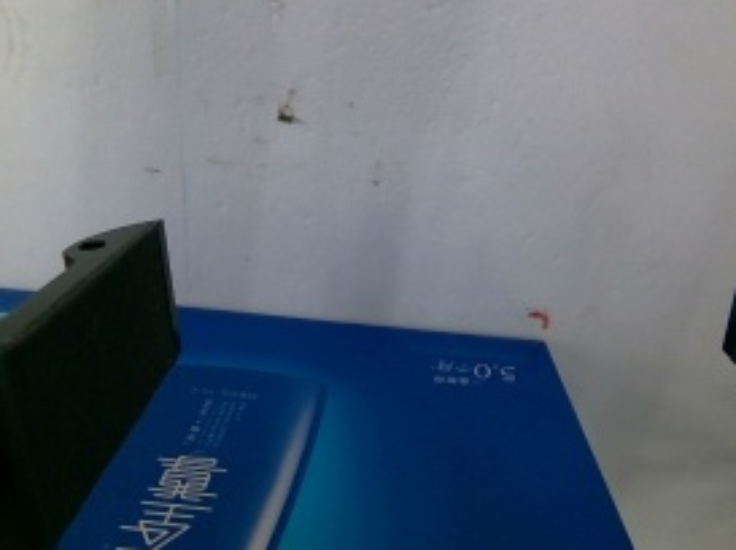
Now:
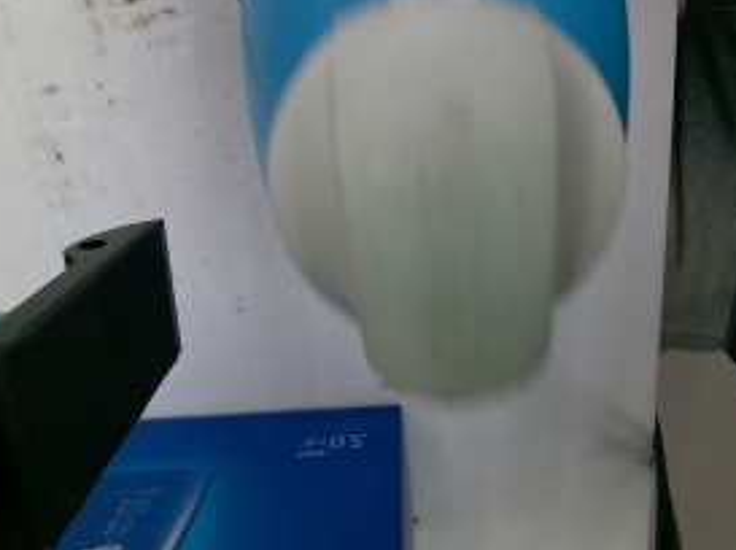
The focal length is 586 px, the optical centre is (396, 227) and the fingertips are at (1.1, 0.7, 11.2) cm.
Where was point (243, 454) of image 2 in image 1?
[365, 368]
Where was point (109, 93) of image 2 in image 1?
out of view
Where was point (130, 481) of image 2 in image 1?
[211, 378]
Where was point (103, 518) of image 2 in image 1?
[180, 422]
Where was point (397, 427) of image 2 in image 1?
[549, 366]
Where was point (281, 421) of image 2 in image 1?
[409, 339]
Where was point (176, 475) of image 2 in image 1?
[275, 380]
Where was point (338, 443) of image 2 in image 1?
[483, 373]
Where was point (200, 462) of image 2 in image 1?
[308, 369]
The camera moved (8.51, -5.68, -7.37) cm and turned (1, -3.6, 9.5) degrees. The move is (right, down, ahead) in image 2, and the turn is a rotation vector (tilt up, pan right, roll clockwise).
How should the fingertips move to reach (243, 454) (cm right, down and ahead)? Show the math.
In image 1: (365, 368)
Lens distortion: small
With the camera's turn undone = (365, 368) rotated by (-1, 3.6, -9.5) degrees = (426, 379)
Disparity in x = 426 - 243 = 183 px
Pixels from centre = 426 - 396 = 30 px
Depth = (focal length · move right - pixels from centre · move ahead) / disparity = (586 · 8.51 - 30 · (-7.37)) / 183 = (4986.86 - (-221.1)) / 183 = 5207.96 / 183 = 28.5 cm
Right of the camera = (x - centre x) · depth / focal length = (243 - 396) · 28.5 / 586 = -7.4 cm
Down from the camera = (y - centre y) · depth / focal length = (454 - 227) · 28.5 / 586 = 11.0 cm
From the fingertips = (right, down, depth) - fingertips = (-7.4, 11.0, 28.5) - (1.1, 0.7, 11.2) = (-8.5, 10.3, 17.3) cm
Between the fingers? no
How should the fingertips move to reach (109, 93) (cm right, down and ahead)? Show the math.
In image 1: out of view, so can't triangulate
Estimated depth ≈ 26.9 cm
Right of the camera = (x - centre x) · depth / focal length = (109 - 396) · 26.9 / 586 = -13.2 cm
Down from the camera = (y - centre y) · depth / focal length = (93 - 227) · 26.9 / 586 = -6.2 cm
From the fingertips = (right, down, depth) - fingertips = (-13.2, -6.2, 26.9) - (1.1, 0.7, 11.2) = (-14.3, -6.9, 15.7) cm
Between the fingers? no
